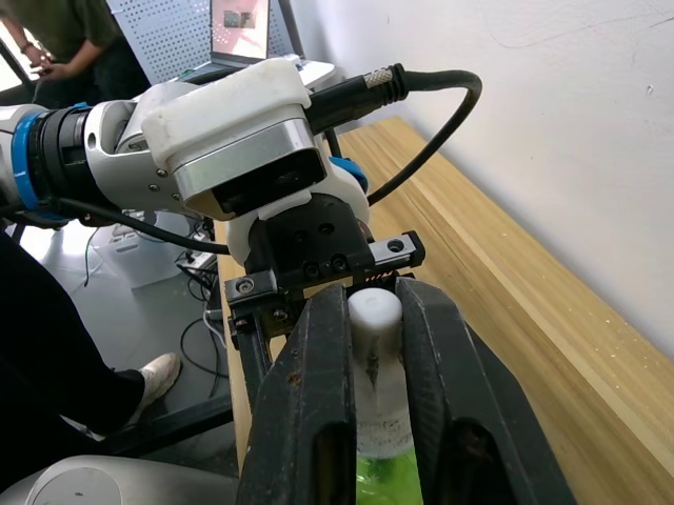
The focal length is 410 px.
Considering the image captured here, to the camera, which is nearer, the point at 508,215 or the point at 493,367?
the point at 493,367

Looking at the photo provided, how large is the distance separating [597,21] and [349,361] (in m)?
0.301

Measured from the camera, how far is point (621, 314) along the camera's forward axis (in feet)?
1.065

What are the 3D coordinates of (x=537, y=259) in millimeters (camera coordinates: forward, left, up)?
(379, -186, -2)

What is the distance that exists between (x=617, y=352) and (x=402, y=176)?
0.227 m

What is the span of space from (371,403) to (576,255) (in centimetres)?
32.5

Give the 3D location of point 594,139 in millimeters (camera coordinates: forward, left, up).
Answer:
(288, -183, 84)

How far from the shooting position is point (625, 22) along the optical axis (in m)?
0.241

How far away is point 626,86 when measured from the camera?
0.819 feet

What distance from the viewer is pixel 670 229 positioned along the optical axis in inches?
10.09

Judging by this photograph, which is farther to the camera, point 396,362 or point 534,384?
point 534,384

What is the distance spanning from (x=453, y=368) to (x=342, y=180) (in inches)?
4.71

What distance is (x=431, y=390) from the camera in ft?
0.214

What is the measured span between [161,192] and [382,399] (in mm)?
174

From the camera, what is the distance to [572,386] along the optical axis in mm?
293

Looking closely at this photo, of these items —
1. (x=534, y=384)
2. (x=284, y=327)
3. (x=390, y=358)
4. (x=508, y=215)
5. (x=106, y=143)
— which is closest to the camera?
(x=390, y=358)

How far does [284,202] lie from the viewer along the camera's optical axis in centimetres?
16.0

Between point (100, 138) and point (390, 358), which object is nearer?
point (390, 358)

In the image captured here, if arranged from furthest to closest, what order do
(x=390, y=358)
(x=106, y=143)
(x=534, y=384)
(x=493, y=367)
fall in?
(x=534, y=384), (x=106, y=143), (x=390, y=358), (x=493, y=367)

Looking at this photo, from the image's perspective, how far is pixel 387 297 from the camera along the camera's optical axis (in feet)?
0.307

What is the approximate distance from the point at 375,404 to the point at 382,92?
0.090m

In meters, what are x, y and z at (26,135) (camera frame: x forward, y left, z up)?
(0.213, 0.162, 0.064)

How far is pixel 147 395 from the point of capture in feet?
3.572
